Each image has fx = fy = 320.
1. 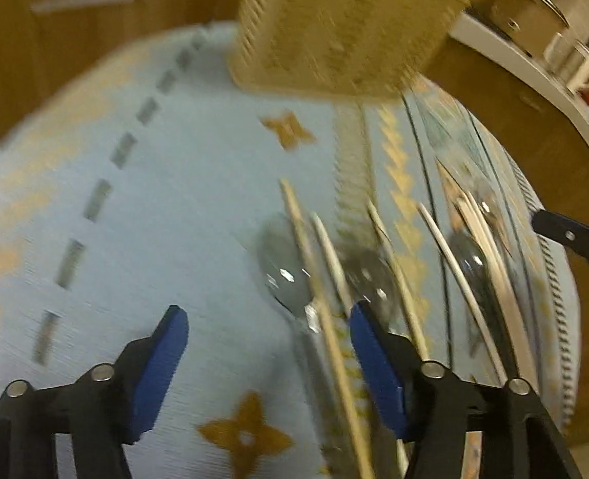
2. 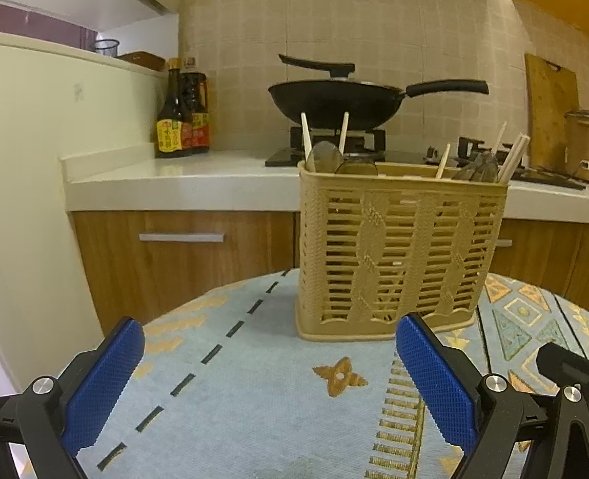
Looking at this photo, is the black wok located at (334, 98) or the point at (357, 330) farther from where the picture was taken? black wok located at (334, 98)
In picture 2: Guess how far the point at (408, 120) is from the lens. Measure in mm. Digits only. 948
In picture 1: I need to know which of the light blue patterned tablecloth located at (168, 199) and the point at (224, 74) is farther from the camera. point at (224, 74)
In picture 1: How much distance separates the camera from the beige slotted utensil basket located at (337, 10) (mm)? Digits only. 186
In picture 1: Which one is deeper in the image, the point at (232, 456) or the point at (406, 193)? point at (406, 193)
